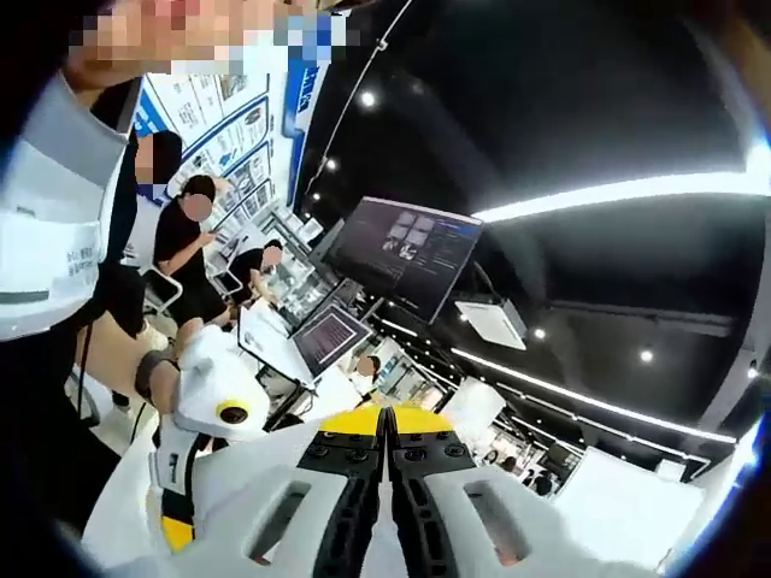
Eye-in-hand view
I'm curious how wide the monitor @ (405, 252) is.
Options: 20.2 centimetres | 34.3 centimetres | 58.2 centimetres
34.3 centimetres
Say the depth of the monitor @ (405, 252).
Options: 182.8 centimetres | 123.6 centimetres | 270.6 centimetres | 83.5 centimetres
83.5 centimetres
